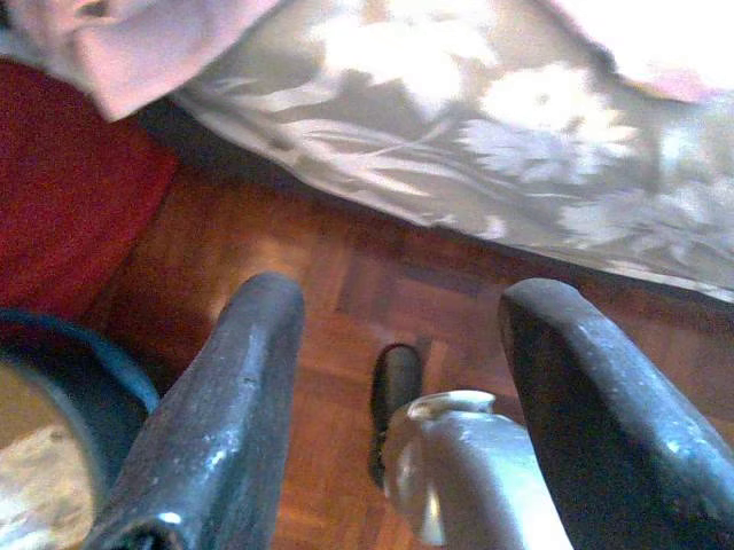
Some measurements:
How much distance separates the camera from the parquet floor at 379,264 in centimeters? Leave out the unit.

66

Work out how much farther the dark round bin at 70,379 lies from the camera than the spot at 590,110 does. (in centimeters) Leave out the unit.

13

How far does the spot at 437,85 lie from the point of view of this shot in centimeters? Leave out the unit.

28

